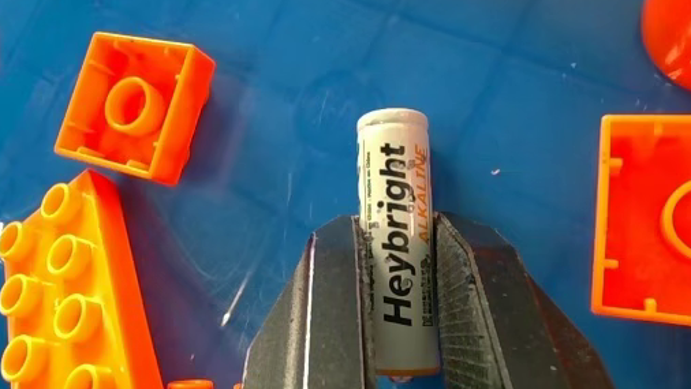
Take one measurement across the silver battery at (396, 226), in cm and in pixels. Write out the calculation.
True span ≈ 4.8 cm
Endpoints: (390, 109), (404, 378)
Span in the image = sqrt((404 - 390)^2 + (378 - 109)^2) = 269 px
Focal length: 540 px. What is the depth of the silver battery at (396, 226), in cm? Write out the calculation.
Depth = focal length * true span / span in the image = 540 * 4.8 / 269 = 9.6 cm
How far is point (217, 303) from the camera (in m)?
0.127
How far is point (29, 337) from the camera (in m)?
0.117
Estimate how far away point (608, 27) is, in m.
0.109
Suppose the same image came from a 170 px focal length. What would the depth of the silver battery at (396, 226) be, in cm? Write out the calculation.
Depth = focal length * true span / span in the image = 170 * 4.8 / 269 = 3.0 cm
